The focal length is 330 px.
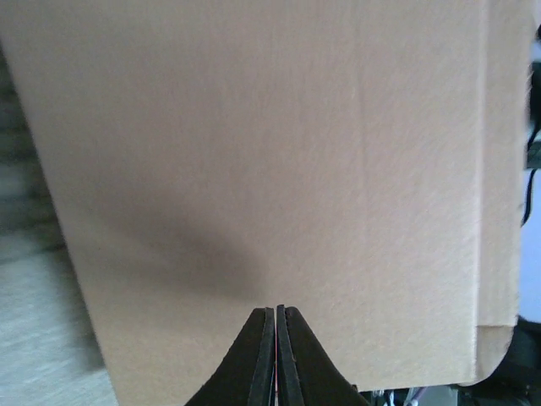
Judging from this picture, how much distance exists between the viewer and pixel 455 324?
118 millimetres

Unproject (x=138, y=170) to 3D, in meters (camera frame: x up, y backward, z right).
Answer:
(0.011, -0.103, -0.042)

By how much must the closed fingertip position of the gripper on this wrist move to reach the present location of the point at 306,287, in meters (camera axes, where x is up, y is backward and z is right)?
(0.008, -0.015, 0.010)

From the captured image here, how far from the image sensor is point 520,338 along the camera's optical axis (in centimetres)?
30.9

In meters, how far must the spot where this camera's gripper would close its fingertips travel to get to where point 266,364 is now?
0.03

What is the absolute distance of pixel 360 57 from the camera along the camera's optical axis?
0.09m

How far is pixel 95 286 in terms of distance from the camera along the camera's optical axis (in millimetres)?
114

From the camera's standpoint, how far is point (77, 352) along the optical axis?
5.13 inches

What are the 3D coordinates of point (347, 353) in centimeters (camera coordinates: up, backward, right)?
(-5.4, -12.0, 2.7)

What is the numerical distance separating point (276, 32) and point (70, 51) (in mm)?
59

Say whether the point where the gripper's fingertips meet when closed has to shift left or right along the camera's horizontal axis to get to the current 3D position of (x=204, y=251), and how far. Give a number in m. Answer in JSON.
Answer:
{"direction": "left", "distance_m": 0.023}

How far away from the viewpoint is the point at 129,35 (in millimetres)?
89

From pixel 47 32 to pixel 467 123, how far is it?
12.5 cm

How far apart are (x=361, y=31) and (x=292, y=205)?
0.172 ft

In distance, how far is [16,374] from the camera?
0.381 ft

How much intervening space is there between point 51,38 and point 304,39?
0.07 m

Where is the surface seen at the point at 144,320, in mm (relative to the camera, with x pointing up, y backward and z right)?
(-40, -115, -45)

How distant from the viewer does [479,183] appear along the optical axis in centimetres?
10.4

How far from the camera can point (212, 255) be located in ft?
0.35

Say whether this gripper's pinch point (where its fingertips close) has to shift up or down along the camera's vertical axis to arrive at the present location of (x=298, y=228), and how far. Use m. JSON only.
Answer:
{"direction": "up", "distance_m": 0.028}

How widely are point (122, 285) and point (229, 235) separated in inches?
1.70

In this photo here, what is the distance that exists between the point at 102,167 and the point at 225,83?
0.156 feet
